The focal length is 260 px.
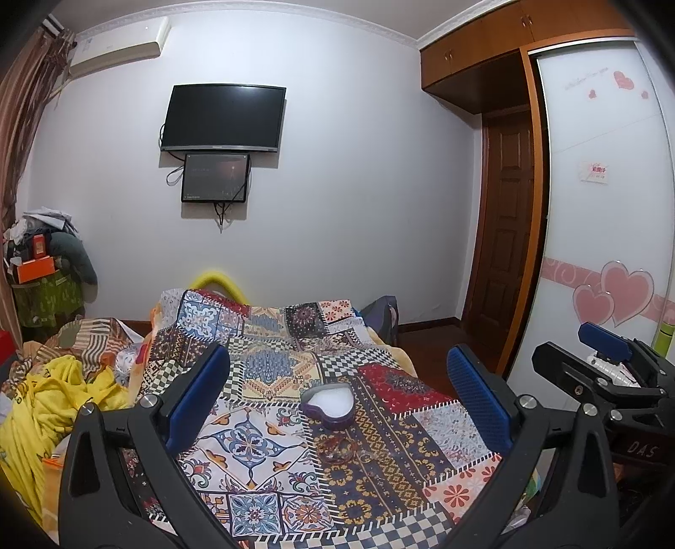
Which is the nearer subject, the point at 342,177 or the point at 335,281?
the point at 342,177

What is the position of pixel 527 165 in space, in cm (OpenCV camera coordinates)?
(145.7, -82.3, 147.6)

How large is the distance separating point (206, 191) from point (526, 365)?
1971 millimetres

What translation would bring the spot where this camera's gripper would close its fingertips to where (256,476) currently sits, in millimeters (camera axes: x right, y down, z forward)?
(-107, 231, 119)

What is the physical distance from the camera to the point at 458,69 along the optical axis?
1.245 metres

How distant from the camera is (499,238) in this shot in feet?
5.981

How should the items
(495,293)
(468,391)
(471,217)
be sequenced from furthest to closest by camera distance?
(471,217), (495,293), (468,391)

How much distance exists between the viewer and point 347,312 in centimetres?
100.3

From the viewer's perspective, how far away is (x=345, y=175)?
163.5cm

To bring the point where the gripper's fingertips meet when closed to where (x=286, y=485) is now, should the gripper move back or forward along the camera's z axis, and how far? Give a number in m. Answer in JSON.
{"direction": "forward", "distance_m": 0.119}

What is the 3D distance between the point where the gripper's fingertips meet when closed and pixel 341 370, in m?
0.479

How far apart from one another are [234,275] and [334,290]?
2.250 ft

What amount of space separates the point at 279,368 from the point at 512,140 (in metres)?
2.281

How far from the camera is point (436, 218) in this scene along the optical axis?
197.2 centimetres

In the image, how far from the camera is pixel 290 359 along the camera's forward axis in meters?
0.579

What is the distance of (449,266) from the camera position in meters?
2.148

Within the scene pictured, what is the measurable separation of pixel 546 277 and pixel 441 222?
1.151 metres

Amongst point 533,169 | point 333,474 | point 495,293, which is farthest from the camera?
point 495,293

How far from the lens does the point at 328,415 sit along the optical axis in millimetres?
402

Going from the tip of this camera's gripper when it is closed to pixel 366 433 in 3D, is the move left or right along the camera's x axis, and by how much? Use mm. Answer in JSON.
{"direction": "right", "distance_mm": 48}

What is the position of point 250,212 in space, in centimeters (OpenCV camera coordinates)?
(-53.3, -36.5, 148.6)

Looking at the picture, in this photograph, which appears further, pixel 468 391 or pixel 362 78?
pixel 362 78

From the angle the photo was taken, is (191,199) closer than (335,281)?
Yes

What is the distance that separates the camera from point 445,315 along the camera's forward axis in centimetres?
228.5

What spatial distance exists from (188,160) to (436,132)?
1.826 m

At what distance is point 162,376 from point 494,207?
2359 mm

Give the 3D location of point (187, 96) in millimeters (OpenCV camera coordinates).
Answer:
(-902, -1058, 1093)
